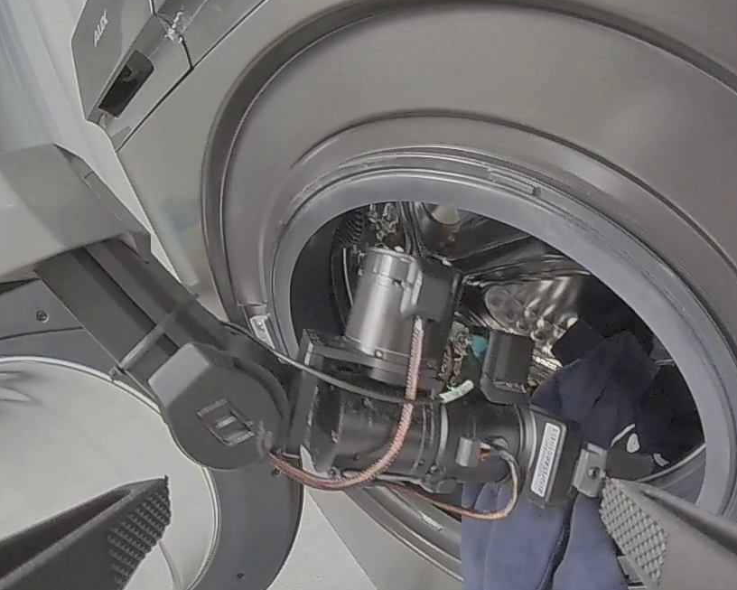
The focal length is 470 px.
the surface at (x=369, y=70) z distance from camera: 190 millimeters
measured distance the surface at (x=433, y=588) to the surface at (x=334, y=565): 359 millimeters
the surface at (x=433, y=588) vs the surface at (x=658, y=205) closest: the surface at (x=658, y=205)
distance from the surface at (x=719, y=124) to the surface at (x=646, y=301): 72 millimeters
3D dist the surface at (x=310, y=401) to the surface at (x=369, y=70): 158 millimeters
camera depth of the surface at (x=310, y=401): 230 millimeters
the surface at (x=334, y=565) range from camera: 771 millimeters
nearest to cam (the surface at (x=719, y=124)|the surface at (x=646, y=301)): the surface at (x=719, y=124)
